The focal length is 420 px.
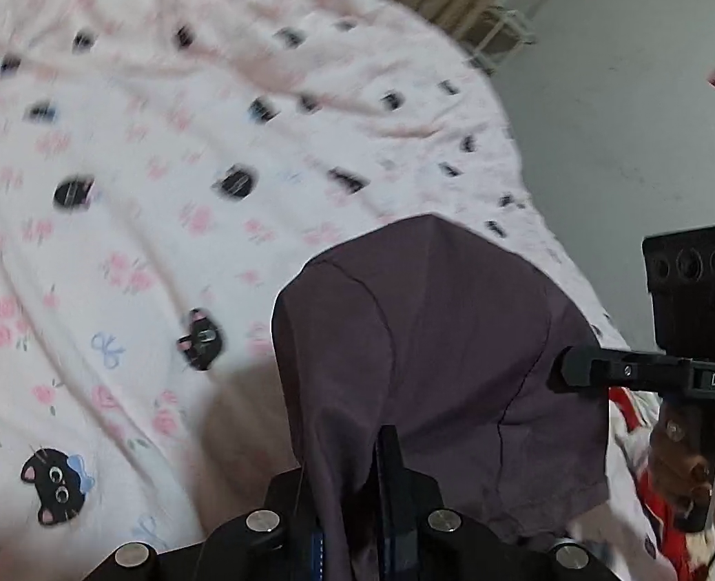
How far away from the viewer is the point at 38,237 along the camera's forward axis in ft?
0.593

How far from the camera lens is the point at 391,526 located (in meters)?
0.074

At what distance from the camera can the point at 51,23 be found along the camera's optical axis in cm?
28.7

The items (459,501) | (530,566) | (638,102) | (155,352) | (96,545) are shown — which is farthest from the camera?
(638,102)

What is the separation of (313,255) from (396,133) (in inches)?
13.44

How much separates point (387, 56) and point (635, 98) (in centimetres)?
134.2

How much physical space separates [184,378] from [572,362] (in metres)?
0.181

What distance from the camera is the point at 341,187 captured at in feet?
1.245

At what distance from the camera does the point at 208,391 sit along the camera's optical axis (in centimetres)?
18.5

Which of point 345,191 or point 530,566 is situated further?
point 345,191

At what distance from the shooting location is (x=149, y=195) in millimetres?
249

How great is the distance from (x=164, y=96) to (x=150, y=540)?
366mm

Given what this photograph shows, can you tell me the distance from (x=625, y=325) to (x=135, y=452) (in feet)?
5.162

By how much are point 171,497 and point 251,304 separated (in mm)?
118

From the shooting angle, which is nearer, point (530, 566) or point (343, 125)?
point (530, 566)

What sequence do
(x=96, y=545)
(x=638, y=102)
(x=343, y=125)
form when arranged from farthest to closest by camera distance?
1. (x=638, y=102)
2. (x=343, y=125)
3. (x=96, y=545)

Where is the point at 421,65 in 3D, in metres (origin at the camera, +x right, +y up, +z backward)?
(0.104, 0.367, -0.613)

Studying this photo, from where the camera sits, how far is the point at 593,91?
142.9 centimetres

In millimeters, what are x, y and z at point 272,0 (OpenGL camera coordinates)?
(-104, 378, -446)

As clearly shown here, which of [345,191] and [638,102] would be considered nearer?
[345,191]

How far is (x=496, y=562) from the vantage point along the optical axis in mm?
58

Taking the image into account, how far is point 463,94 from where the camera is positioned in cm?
66.4

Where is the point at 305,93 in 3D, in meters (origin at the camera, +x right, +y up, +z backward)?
(-0.064, 0.251, -0.496)
